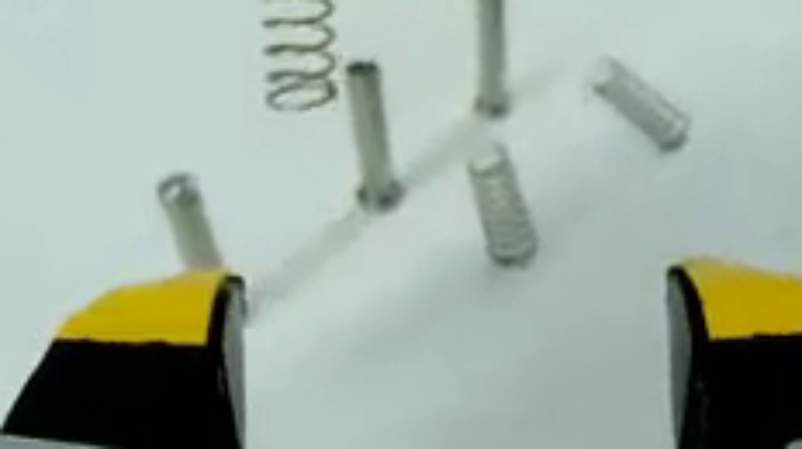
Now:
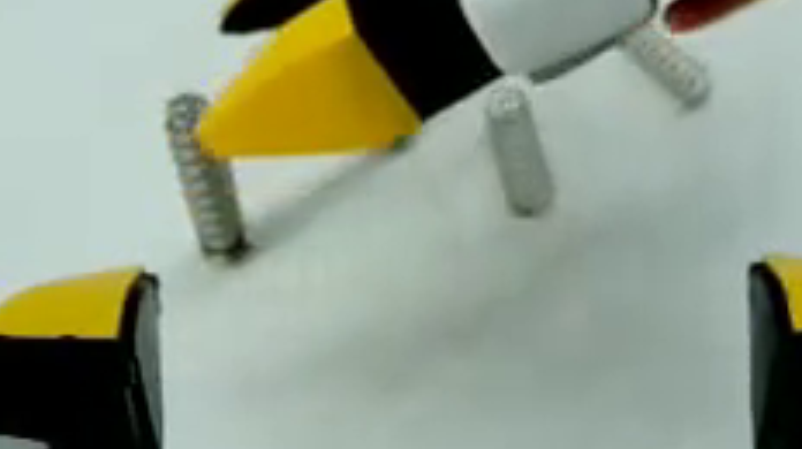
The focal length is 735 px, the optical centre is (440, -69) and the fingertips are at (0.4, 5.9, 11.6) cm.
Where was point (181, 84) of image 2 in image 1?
[172, 164]
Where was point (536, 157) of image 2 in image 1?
[518, 208]
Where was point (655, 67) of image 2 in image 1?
[633, 113]
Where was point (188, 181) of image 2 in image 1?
[185, 251]
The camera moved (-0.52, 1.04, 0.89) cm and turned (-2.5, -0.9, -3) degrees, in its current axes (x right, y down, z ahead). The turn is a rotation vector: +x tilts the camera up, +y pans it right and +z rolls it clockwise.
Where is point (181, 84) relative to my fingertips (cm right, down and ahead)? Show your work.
Match in image 1: (172, 164)
Lens distortion: too large to triangulate
Depth ≈ 28.1 cm
Right of the camera ≈ -10.5 cm
Down from the camera ≈ 6.2 cm
Offset = (right, down, depth) - fingertips = (-10.5, 6.2, 28.1) - (0.4, 5.9, 11.6) = (-10.9, 0.3, 16.5) cm
Is that point where the fingertips would close? no
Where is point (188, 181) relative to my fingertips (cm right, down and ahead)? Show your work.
Match in image 1: (185, 251)
Lens distortion: too large to triangulate
Depth ≈ 18.4 cm
Right of the camera ≈ -6.9 cm
Down from the camera ≈ 6.8 cm
Offset = (right, down, depth) - fingertips = (-6.9, 6.8, 18.4) - (0.4, 5.9, 11.6) = (-7.3, 0.9, 6.8) cm
Is that point where the fingertips would close? no
